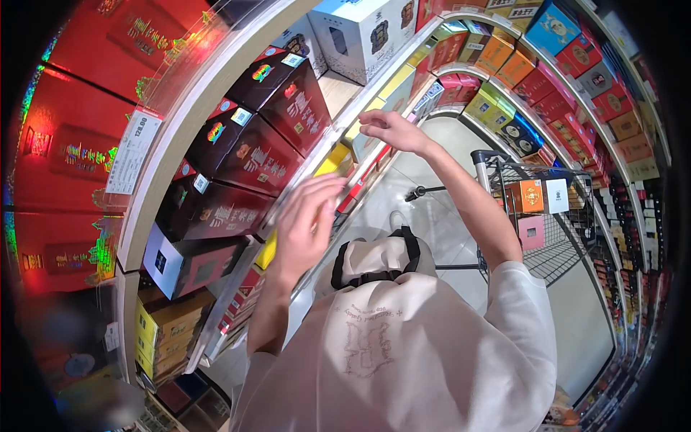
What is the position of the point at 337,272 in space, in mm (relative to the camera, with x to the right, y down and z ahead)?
(-12, 132, 510)

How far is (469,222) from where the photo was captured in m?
0.341

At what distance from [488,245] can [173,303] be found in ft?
2.470

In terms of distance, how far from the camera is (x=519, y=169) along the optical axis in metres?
1.116

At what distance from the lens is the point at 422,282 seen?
0.357 m

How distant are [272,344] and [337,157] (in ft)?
1.708

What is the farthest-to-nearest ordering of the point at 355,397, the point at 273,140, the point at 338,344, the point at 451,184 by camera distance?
the point at 273,140 → the point at 451,184 → the point at 338,344 → the point at 355,397

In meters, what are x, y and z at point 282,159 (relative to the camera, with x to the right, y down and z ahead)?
(-0.149, -0.142, 0.526)

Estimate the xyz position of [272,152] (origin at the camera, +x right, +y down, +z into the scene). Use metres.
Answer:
(-0.169, -0.153, 0.497)

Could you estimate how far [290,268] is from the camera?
0.307 m

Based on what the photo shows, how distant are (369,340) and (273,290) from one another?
0.166m

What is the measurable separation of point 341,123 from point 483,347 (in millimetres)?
580

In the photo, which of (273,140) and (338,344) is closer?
(338,344)

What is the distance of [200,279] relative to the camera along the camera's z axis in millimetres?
410

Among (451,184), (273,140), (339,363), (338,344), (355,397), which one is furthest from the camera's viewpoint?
(273,140)

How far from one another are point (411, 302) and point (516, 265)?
0.183 m

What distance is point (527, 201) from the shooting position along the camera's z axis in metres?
0.618

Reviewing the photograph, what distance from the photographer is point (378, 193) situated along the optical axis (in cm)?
140.4

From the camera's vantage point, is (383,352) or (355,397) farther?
(383,352)

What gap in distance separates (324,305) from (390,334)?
146mm

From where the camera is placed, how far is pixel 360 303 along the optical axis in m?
0.348

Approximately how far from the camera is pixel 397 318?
1.028 ft

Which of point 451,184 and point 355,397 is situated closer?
point 355,397
